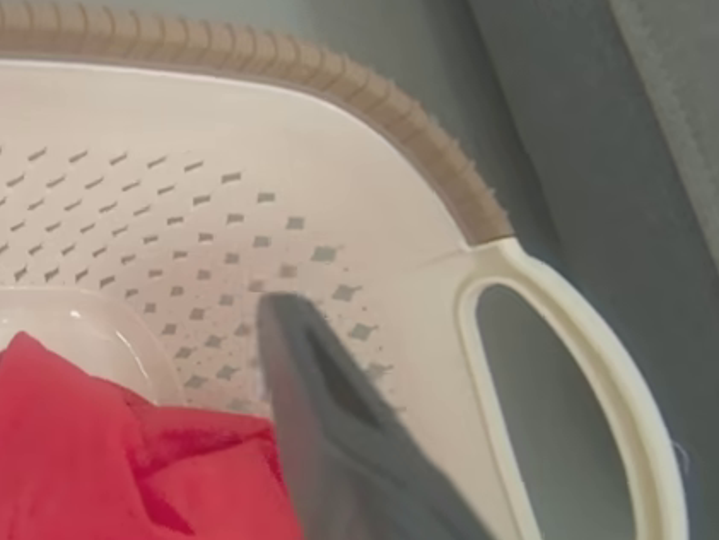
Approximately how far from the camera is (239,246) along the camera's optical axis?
0.266 m

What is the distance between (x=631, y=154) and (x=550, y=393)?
0.140 meters

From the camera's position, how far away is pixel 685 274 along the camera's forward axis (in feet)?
1.268

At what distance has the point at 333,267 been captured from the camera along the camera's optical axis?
255 millimetres

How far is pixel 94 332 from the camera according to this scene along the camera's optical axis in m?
0.298

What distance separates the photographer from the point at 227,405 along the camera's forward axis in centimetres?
28.1

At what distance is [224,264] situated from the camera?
0.271 meters

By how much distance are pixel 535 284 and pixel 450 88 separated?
1.078 ft

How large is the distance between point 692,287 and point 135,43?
27.1 centimetres

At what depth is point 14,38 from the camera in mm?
178

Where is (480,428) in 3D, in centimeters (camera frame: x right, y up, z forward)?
(3.1, -4.2, 24.1)

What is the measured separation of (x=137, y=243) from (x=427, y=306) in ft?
0.317

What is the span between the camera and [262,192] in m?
0.252

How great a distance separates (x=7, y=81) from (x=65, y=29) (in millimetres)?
20

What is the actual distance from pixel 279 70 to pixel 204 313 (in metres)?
0.100

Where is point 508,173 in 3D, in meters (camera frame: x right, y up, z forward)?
(0.077, 0.053, 0.495)

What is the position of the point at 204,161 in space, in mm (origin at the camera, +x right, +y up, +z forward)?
(-44, 32, 242)

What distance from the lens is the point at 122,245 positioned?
27.5cm
